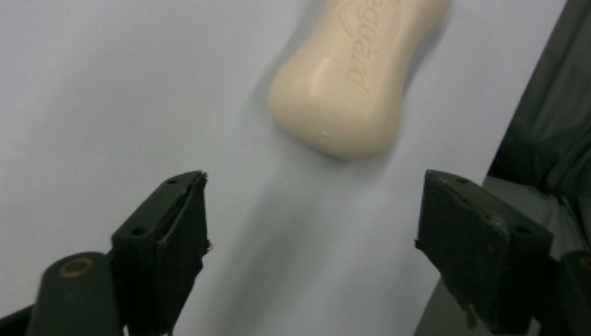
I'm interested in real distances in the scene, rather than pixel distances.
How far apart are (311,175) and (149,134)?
0.235 feet

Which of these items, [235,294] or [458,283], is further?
[235,294]

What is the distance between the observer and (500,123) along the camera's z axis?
0.15 metres

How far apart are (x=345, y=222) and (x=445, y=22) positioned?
104 millimetres

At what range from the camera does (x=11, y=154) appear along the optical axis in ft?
0.46

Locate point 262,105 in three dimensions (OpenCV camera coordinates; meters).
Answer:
(-0.014, -0.027, 0.149)

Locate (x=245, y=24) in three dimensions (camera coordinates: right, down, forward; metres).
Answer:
(-0.023, -0.066, 0.155)

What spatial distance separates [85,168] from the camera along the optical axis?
0.14 meters

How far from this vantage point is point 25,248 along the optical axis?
135mm

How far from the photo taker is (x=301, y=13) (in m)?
0.16

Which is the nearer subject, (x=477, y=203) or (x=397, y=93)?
(x=477, y=203)

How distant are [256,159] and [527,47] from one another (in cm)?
13.4

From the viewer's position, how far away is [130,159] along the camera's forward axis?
0.14 m

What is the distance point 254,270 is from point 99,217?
0.223ft

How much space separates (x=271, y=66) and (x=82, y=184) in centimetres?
9.6

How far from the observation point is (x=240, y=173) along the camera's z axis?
143mm

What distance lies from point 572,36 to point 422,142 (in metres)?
0.18

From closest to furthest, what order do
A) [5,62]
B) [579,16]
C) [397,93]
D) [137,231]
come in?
[137,231], [397,93], [5,62], [579,16]

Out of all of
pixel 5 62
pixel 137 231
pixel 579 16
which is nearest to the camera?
pixel 137 231

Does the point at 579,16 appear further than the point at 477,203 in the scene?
Yes

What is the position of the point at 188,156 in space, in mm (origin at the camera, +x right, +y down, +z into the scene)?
(-45, -5, 144)

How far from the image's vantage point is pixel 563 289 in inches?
2.46

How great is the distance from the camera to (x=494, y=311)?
2.80 inches
